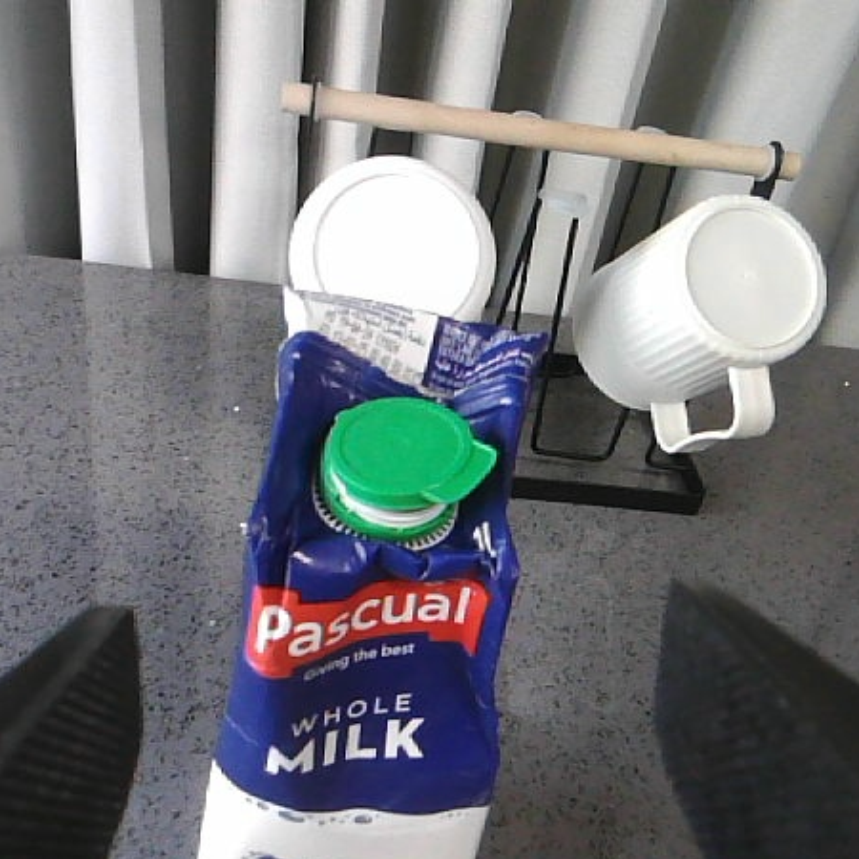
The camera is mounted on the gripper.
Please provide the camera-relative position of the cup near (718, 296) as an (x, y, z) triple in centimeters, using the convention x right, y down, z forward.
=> [12.2, -5.0, 39.2]
